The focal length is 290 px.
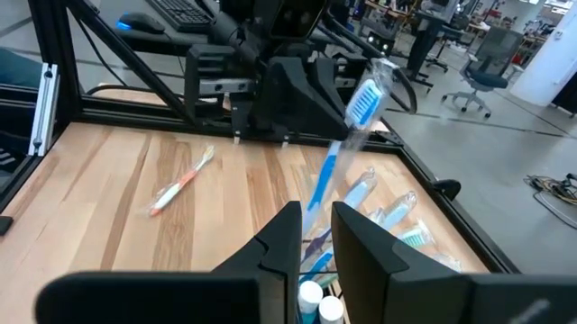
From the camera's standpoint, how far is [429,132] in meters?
3.285

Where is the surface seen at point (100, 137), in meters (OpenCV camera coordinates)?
(-0.339, -0.046, 0.524)

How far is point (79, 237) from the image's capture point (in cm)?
36.4

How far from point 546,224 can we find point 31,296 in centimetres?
316.6

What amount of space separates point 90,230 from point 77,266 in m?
0.053

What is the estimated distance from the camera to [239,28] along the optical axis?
272 mm

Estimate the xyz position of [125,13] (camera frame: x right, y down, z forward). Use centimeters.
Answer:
(-46.2, -42.3, 82.3)

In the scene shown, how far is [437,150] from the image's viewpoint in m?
2.975

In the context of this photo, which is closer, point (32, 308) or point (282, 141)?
point (32, 308)

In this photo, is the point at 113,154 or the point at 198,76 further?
the point at 113,154

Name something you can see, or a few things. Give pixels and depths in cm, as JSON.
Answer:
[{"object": "blue toothbrush", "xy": [347, 143], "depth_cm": 21.8}]

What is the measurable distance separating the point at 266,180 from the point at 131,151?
0.245 m

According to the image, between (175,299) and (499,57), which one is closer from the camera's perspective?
(175,299)

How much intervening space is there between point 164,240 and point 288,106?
270mm

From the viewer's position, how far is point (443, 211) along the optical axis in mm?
606

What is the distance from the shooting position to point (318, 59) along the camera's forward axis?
25.2 centimetres

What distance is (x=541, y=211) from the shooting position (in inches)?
98.94

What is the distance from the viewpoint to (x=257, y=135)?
63.5 cm
